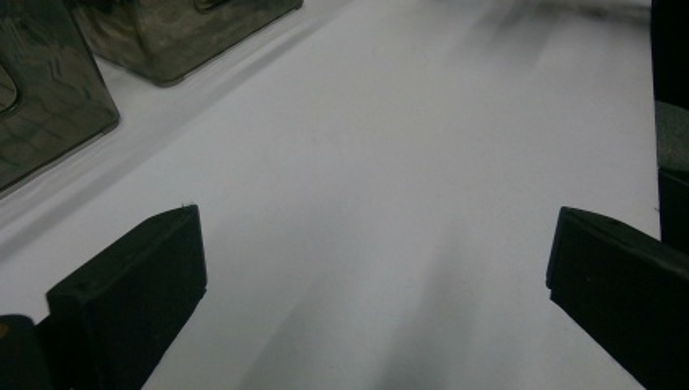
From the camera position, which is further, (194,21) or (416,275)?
(194,21)

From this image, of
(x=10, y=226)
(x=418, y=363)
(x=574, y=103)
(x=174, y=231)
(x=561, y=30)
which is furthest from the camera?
(x=561, y=30)

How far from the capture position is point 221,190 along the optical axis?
0.552 ft

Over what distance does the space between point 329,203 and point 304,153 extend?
0.04 meters

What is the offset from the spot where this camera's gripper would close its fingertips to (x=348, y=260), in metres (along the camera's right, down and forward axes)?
(-0.008, 0.021, 0.038)

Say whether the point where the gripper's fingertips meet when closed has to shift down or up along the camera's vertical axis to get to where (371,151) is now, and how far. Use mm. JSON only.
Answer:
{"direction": "up", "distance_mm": 31}

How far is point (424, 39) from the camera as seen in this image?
0.897 feet

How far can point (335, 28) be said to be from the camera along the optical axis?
27.2 cm

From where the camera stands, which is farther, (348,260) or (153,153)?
(153,153)

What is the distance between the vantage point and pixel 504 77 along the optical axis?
24.9 centimetres

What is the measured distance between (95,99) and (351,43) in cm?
16.9

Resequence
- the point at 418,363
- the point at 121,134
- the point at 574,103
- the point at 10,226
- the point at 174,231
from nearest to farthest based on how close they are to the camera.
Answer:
the point at 174,231
the point at 418,363
the point at 10,226
the point at 121,134
the point at 574,103

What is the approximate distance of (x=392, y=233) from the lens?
0.530 feet

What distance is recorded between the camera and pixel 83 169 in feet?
0.56

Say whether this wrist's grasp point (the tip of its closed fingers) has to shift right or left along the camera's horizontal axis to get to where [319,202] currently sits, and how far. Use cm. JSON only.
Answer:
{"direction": "left", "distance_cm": 2.2}

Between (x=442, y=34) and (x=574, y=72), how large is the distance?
0.335ft

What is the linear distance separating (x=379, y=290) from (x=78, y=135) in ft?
0.53

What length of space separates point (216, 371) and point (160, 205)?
0.08 m

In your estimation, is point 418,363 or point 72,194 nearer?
point 418,363

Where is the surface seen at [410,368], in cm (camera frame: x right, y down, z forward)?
(2.4, 6.2, 12.7)

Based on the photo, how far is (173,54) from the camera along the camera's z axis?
0.20m

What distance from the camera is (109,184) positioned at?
165mm

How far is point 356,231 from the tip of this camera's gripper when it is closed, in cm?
4.8

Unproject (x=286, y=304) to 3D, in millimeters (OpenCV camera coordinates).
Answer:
(-23, 43, 137)

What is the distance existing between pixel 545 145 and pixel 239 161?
0.17 metres

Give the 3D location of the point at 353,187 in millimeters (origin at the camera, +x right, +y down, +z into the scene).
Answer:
(4, -4, 176)

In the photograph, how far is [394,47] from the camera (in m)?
0.26
